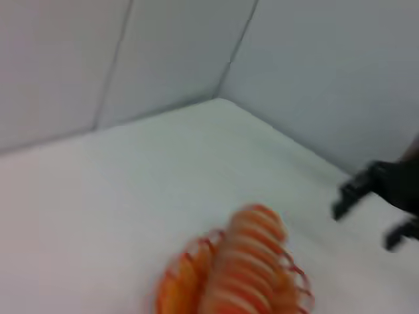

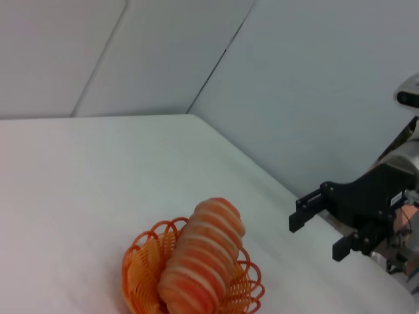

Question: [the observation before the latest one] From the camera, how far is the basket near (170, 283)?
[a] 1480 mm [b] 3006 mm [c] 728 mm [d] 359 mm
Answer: d

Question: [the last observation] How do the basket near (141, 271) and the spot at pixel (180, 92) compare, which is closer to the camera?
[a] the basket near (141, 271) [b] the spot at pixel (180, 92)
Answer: a

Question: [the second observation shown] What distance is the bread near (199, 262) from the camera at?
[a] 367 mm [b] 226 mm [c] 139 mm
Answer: a

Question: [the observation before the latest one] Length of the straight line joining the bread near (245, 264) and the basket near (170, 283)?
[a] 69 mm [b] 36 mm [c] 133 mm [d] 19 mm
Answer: a

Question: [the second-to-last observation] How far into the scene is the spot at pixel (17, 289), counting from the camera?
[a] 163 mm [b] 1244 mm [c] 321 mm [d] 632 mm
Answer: c

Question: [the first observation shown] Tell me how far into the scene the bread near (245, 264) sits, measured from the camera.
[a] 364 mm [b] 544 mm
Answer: a

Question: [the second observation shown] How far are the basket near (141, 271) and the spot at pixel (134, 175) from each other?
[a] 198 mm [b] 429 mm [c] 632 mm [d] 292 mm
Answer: a

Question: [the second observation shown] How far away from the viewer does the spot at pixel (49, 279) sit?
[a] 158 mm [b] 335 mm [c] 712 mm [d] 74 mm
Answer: b

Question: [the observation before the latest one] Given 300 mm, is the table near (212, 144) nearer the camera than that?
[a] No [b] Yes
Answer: a

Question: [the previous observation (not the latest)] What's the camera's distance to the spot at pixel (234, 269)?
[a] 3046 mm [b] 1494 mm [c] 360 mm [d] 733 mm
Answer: c

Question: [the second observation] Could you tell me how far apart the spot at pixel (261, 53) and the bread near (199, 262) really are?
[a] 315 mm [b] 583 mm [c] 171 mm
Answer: b

